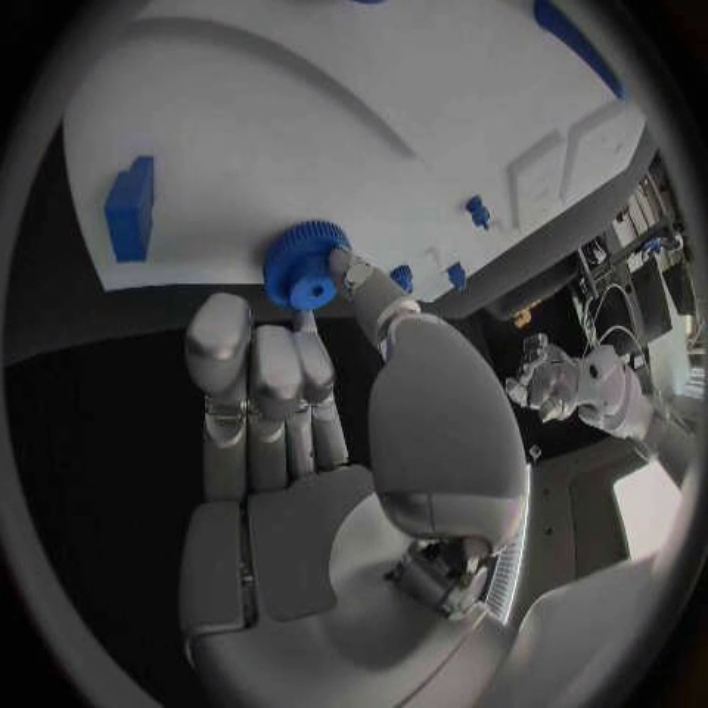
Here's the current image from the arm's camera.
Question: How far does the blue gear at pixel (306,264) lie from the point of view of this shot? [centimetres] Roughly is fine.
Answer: The depth is 11 cm.

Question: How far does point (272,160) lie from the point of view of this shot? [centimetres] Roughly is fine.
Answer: The depth is 6 cm.

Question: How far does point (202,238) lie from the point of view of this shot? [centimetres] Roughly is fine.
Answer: The depth is 8 cm.

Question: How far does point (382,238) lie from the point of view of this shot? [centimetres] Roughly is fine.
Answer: The depth is 14 cm.

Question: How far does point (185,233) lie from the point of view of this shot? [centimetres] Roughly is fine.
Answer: The depth is 7 cm.

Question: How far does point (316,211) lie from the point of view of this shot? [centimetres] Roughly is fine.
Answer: The depth is 10 cm.

